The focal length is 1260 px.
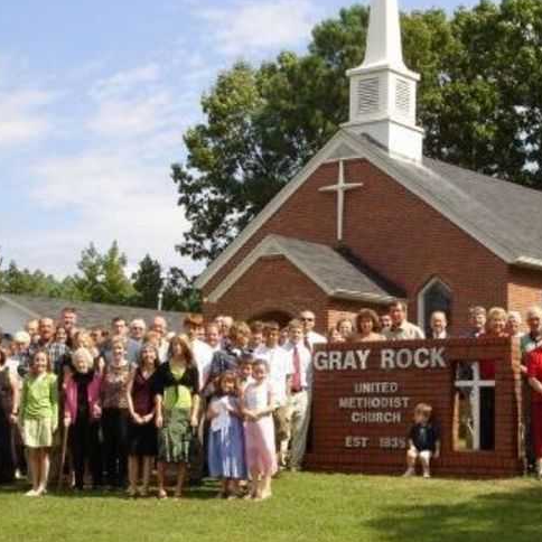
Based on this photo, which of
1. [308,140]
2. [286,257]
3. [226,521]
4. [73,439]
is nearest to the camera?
[226,521]

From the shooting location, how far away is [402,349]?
1552cm

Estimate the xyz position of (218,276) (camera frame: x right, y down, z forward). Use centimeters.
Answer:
(-134, 13, 3263)

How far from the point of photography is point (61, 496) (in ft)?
48.8

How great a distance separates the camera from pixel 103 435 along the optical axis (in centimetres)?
1539

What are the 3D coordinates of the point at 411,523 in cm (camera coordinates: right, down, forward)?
(132, 237, 1169)

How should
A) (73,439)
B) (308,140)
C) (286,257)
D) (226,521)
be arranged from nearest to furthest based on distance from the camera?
(226,521)
(73,439)
(286,257)
(308,140)

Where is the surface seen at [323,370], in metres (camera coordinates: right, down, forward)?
(0.67, 1.28, 16.26)

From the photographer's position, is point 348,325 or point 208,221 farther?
point 208,221

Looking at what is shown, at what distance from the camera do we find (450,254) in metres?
28.7

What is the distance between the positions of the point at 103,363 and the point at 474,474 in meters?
4.65

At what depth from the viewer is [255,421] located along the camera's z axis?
1375 cm

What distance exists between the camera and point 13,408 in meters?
16.0

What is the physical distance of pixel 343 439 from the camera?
52.1 ft

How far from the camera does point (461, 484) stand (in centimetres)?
1373

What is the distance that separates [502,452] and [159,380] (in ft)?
13.2

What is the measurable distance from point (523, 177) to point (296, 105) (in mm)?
10004

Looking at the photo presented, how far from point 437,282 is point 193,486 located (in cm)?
1474

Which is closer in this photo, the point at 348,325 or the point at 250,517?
the point at 250,517

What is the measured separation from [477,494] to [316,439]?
3.75 metres

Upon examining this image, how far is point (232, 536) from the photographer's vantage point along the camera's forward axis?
38.7 ft

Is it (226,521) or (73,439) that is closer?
(226,521)

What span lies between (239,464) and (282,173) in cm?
3873
